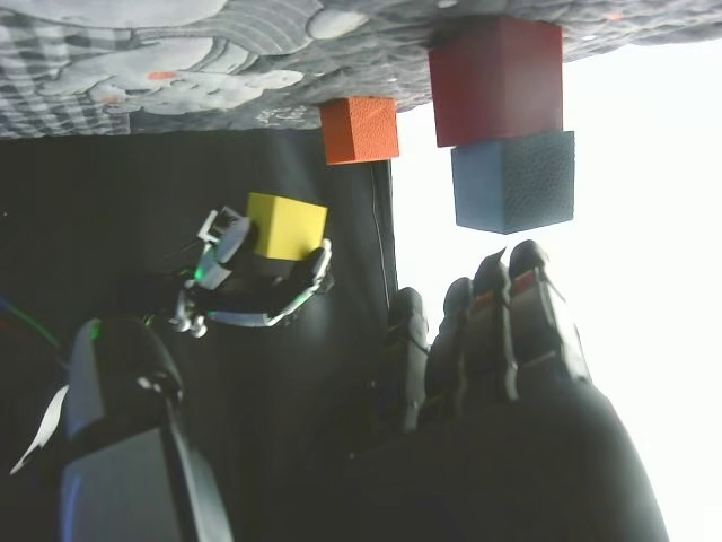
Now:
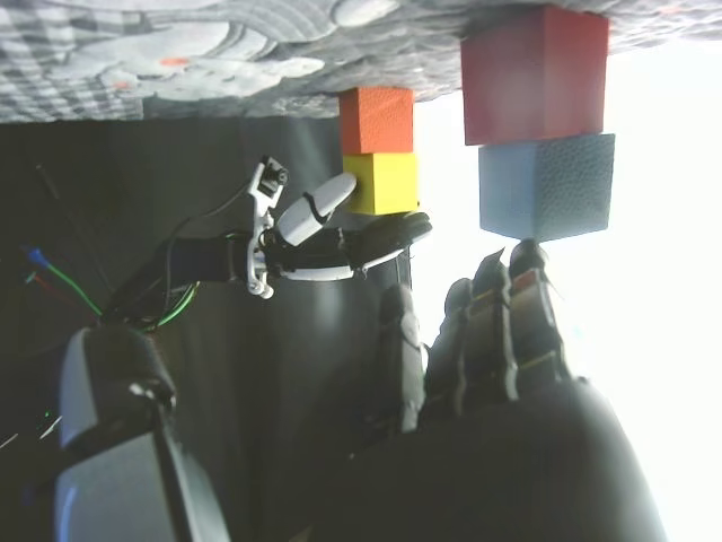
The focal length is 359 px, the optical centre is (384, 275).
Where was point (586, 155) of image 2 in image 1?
[547, 151]
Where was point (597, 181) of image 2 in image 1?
[560, 175]
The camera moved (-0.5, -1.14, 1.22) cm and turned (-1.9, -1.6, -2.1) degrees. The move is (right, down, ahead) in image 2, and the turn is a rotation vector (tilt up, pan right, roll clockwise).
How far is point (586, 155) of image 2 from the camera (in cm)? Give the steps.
Match in image 1: (547, 151)
Lens distortion: small
Without the rotation = (547, 151) rotated by (1.9, 1.6, 2.1) degrees = (566, 142)
Disparity in x = 566 - 586 = -20 px
Pixels from centre = 566 - 384 = 182 px
Depth = (focal length * move right - pixels from centre * move ahead) / disparity = (359 * (-0.5) - 182 * 1.22) / (-20) = (-179.5 - 222.04) / (-20) = -401.54 / (-20) = 20.1 cm
